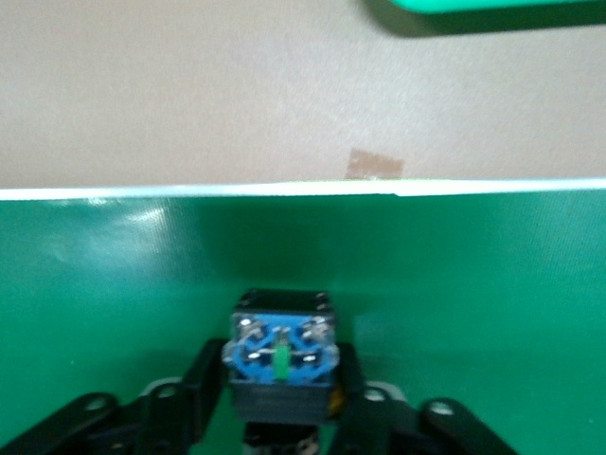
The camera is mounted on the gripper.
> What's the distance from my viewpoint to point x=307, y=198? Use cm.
Its depth is about 13.6 cm.
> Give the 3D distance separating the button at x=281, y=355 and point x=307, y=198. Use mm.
Roughly 56 mm in a straight line.
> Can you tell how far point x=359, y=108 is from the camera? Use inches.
The depth is 7.7 in.
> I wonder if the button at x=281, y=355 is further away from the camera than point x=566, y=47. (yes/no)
no
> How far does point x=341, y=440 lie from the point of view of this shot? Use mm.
The depth is 88 mm.
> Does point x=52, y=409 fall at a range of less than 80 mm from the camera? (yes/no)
no
